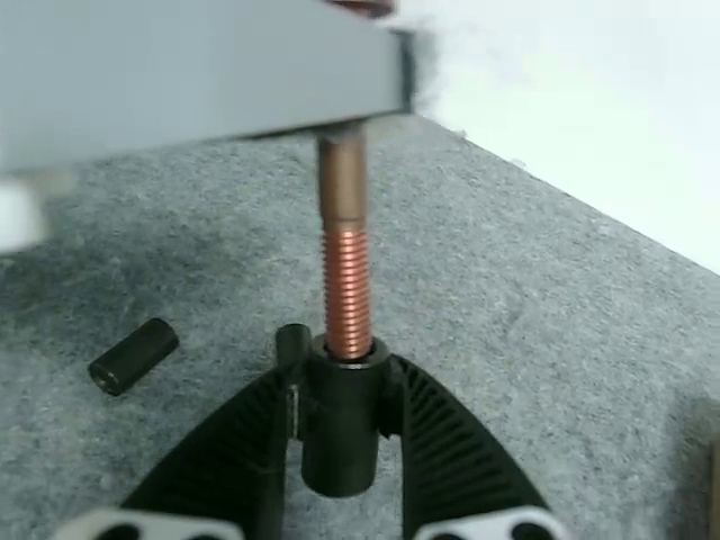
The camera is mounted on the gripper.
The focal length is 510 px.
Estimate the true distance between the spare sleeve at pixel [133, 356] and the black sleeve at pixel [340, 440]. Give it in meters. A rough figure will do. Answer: roughly 0.14 m
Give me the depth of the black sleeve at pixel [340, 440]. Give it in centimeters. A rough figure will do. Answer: Approximately 12 cm.
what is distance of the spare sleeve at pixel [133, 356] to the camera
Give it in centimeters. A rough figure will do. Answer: It's roughly 22 cm from the lens.
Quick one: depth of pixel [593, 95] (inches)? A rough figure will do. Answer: I'd estimate 16 in.
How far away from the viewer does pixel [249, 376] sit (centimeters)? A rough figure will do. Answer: Around 23 cm.
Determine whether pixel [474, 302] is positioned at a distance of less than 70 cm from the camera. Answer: Yes.
